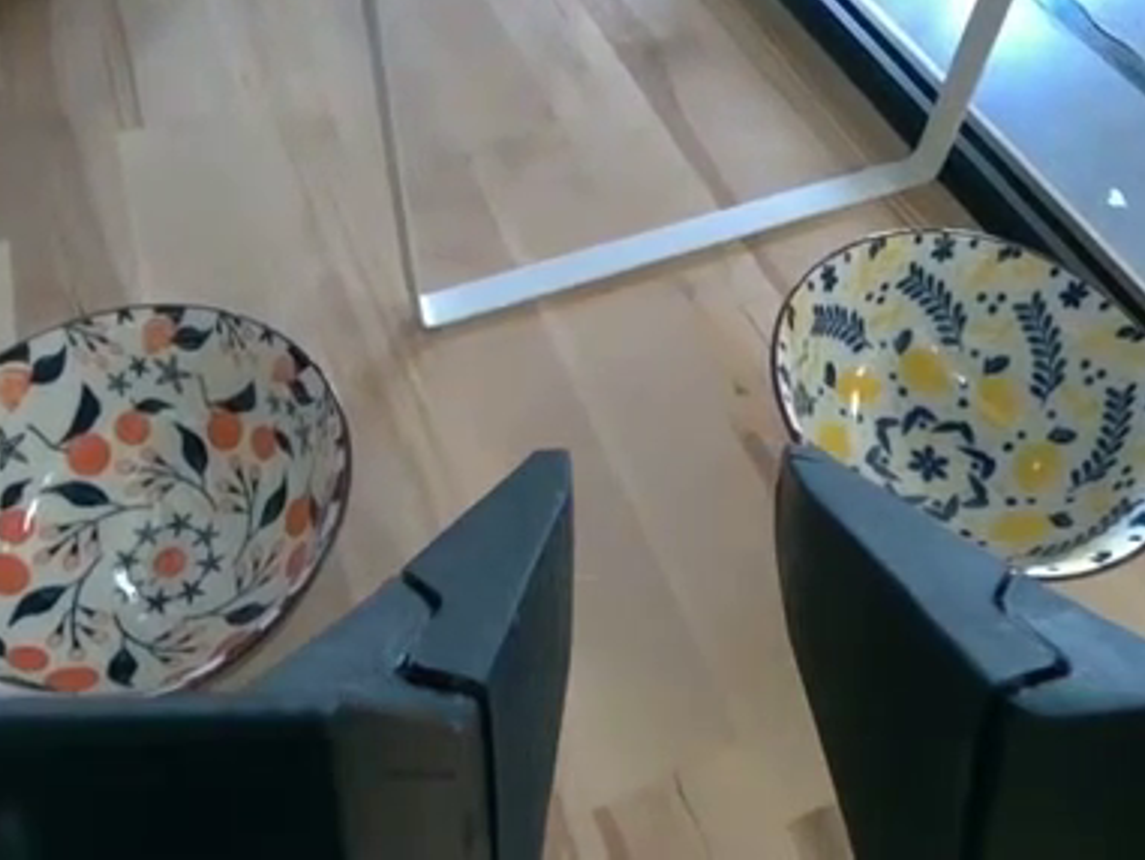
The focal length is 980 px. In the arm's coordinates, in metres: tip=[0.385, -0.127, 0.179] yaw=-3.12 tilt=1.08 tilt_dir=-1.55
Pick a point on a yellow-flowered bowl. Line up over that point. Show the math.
Yellow-flowered bowl: pixel (981, 392)
Where the gripper would land: below the picture
Error right in the picture ~ 0.120 m
Error up in the picture ~ 0.139 m
Picture right, in the arm's axes = (cos(yaw), sin(yaw)) = (cos(-3.12), sin(-3.12)) = (-1.000, -0.022)
Picture up, in the arm's axes = (-sin(yaw), cos(yaw)) = (0.022, -1.000)
Move = error right * picture right + error up * picture up = 0.120 * (-1.000, -0.022) + 0.139 * (0.022, -1.000) = (-0.117, -0.142) m
Target = tip + move = (0.385, -0.127) + (-0.117, -0.142) = (0.268, -0.269) m
Length of the move = sqrt((-0.117)**2 + (-0.142)**2) = 0.184 m
Lined up before moving (within 0.02 m)? 0.184 >= 0.02, so no
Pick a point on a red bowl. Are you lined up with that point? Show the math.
Red bowl: pixel (106, 500)
Where the gripper would land: below the picture
Error right in the picture ~ -0.157 m
Error up in the picture ~ 0.094 m
Picture right, in the arm's axes = (cos(yaw), sin(yaw)) = (cos(-3.12), sin(-3.12)) = (-1.000, -0.022)
Picture up, in the arm's axes = (-sin(yaw), cos(yaw)) = (0.022, -1.000)
Move = error right * picture right + error up * picture up = -0.157 * (-1.000, -0.022) + 0.094 * (0.022, -1.000) = (0.159, -0.091) m
Target = tip + move = (0.385, -0.127) + (0.159, -0.091) = (0.544, -0.218) m
Length of the move = sqrt(0.159**2 + (-0.091)**2) = 0.183 m
Lined up (within 0.02 m)? 0.183 >= 0.02, so no
